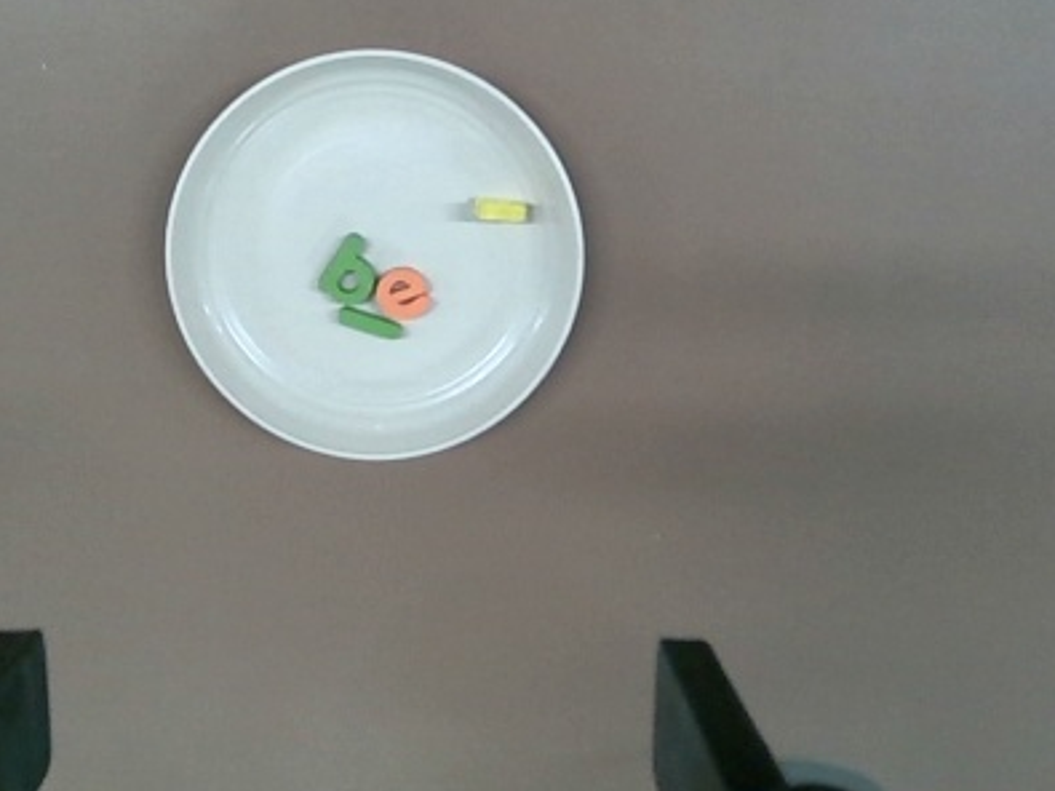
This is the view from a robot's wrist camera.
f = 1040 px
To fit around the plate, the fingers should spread 198 mm.
